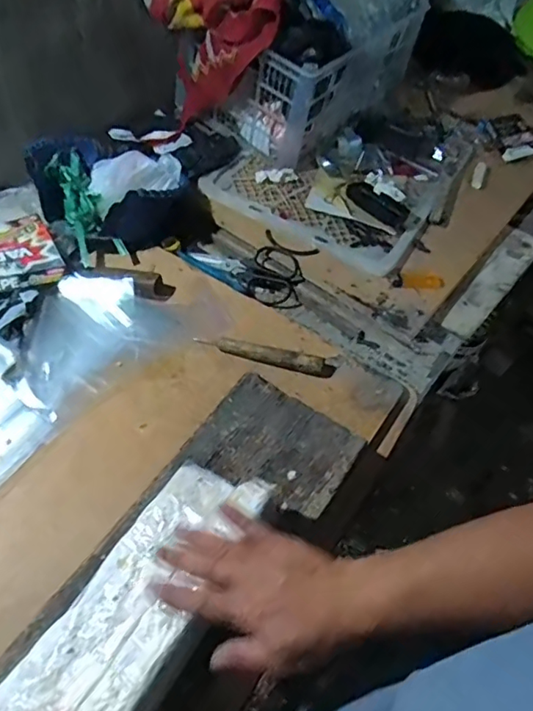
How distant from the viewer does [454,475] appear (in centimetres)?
156.2

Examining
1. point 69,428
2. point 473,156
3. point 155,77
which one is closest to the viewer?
point 69,428

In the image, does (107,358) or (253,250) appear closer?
(107,358)

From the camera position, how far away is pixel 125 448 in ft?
2.085

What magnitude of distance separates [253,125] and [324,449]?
2.018ft

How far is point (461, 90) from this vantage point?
3.665ft

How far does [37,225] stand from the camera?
810mm

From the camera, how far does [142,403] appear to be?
67.7 cm

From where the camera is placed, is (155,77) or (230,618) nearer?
(230,618)

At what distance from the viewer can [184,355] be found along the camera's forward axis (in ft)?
2.390

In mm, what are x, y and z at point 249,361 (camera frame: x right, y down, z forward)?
(-23, 8, 724)

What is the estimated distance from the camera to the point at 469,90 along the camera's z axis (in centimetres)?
111.6

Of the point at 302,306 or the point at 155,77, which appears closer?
the point at 302,306

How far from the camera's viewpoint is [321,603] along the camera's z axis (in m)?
0.424

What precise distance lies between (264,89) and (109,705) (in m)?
0.849

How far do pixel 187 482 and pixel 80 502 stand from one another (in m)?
0.133

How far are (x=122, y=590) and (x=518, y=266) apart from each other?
2.600 ft

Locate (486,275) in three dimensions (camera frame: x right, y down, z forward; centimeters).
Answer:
(36.4, -13.3, 89.9)

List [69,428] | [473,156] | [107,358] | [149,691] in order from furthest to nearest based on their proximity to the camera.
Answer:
[473,156] → [107,358] → [69,428] → [149,691]

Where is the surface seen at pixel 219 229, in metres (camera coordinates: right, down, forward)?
(-0.077, -0.205, 0.883)

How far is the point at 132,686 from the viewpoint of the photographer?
0.414 meters

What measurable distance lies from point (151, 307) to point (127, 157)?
28.9 centimetres

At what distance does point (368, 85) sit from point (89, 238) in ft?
2.018
